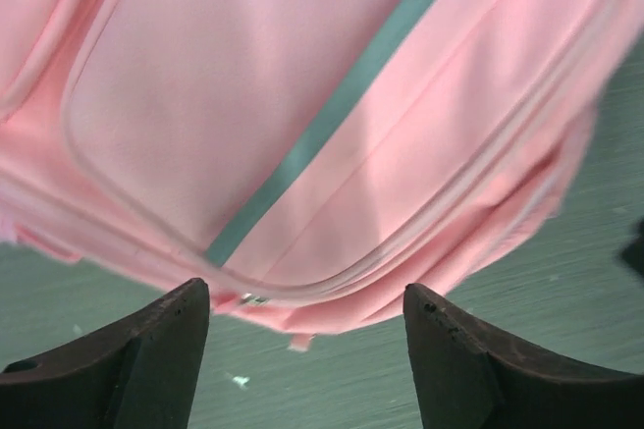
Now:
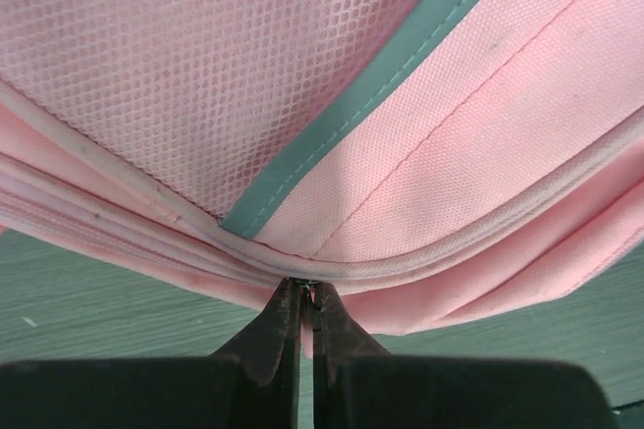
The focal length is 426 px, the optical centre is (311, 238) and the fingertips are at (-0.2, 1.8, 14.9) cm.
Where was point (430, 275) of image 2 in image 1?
[339, 297]
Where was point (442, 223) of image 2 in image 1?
[341, 260]
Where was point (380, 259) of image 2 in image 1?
[305, 285]
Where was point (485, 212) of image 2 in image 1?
[366, 253]
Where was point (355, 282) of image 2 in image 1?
[290, 295]
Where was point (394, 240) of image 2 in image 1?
[312, 272]
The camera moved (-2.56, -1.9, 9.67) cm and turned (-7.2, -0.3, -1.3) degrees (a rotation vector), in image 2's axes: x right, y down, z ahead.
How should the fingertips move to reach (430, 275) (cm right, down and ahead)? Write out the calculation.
Match in image 1: (339, 297)
Lens distortion: small
With the camera's turn undone = (339, 297) rotated by (7.2, 0.3, 1.3) degrees = (340, 244)
Shift in x = 340 - 430 = -90 px
Pixels from centre = 340 - 311 = 29 px
Depth = (focal length × move right - pixels from centre × move ahead) / shift = (426 × (-2.56) - 29 × 9.67) / (-90) = (-1090.56 - 280.43) / (-90) = -1370.99 / (-90) = 15.2 cm
Right of the camera = (x - centre x) × depth / focal length = (430 - 311) × 15.2 / 426 = 4.2 cm
Down from the camera = (y - centre y) × depth / focal length = (275 - 238) × 15.2 / 426 = 1.3 cm
Offset = (right, down, depth) - fingertips = (4.2, 1.3, 15.2) - (-0.2, 1.8, 14.9) = (4.4, -0.5, 0.3) cm
Is that point where the fingertips would close? maybe
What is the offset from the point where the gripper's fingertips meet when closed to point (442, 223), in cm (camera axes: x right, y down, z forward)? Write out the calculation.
Match in image 1: (341, 260)
Lens distortion: small
With the camera's turn undone = (341, 260) rotated by (7.2, 0.3, 1.3) degrees = (343, 207)
Shift in x = 343 - 442 = -99 px
Pixels from centre = 343 - 311 = 32 px
Depth = (focal length × move right - pixels from centre × move ahead) / shift = (426 × (-2.56) - 32 × 9.67) / (-99) = (-1090.56 - 309.44) / (-99) = -1400 / (-99) = 14.1 cm
Right of the camera = (x - centre x) × depth / focal length = (442 - 311) × 14.1 / 426 = 4.3 cm
Down from the camera = (y - centre y) × depth / focal length = (223 - 238) × 14.1 / 426 = -0.5 cm
Offset = (right, down, depth) - fingertips = (4.3, -0.5, 14.1) - (-0.2, 1.8, 14.9) = (4.5, -2.3, -0.8) cm
Is that point where the fingertips would close? no
